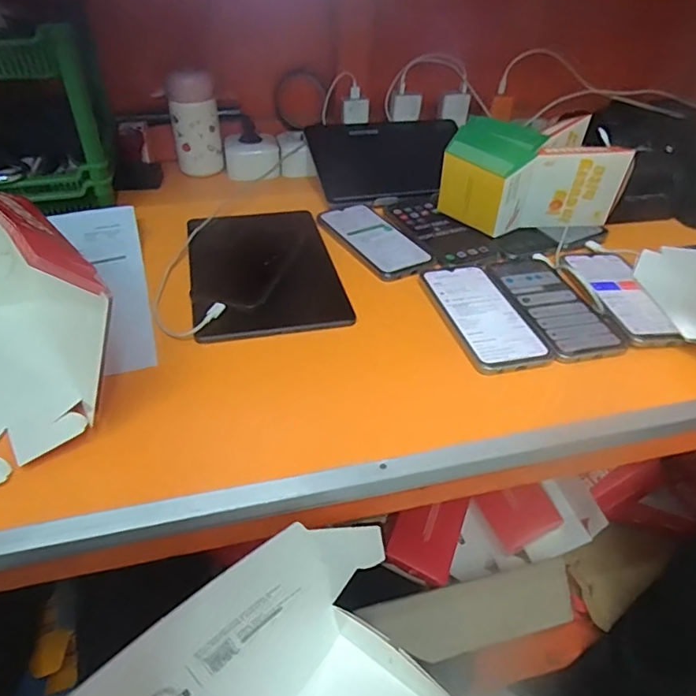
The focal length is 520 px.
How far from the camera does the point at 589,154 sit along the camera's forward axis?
62.6 cm

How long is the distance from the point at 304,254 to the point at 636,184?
49.5 centimetres

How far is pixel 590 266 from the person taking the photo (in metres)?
0.641

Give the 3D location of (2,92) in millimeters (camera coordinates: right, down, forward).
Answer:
(-478, -353, 719)

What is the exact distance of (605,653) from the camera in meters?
1.033

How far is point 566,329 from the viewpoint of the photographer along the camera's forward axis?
21.33 inches

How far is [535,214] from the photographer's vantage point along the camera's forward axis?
707 mm

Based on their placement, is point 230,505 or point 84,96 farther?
point 84,96

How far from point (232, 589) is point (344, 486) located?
10.5cm

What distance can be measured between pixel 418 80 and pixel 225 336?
1.894 ft

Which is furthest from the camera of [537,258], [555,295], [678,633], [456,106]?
[678,633]

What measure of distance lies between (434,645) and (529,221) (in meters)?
0.675

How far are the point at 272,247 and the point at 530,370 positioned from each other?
334mm

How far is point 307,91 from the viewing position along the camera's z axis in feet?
2.942

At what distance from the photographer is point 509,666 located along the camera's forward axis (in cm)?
91.5

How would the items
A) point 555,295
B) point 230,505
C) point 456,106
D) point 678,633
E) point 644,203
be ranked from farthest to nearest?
point 678,633 > point 456,106 > point 644,203 > point 555,295 > point 230,505

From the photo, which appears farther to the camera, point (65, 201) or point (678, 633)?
point (678, 633)

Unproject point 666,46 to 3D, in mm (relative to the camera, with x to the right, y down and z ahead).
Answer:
(512, -484, 864)

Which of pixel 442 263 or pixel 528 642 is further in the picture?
pixel 528 642

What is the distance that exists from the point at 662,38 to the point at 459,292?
636 millimetres

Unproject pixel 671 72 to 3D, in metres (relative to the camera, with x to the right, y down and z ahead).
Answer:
(0.534, -0.455, 0.885)

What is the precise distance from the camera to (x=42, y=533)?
1.147 feet

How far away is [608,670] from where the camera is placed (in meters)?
1.023
